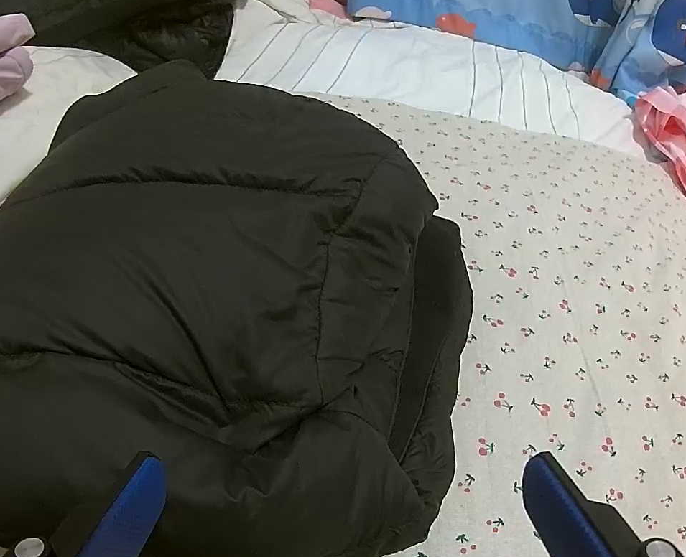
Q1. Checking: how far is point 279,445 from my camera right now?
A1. 159 mm.

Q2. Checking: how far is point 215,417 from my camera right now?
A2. 163 mm.

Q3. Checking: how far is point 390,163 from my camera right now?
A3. 246 mm.

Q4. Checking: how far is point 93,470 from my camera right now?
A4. 116 mm.

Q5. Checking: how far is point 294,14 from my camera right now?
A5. 848 mm.

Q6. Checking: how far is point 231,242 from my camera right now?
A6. 182 mm.

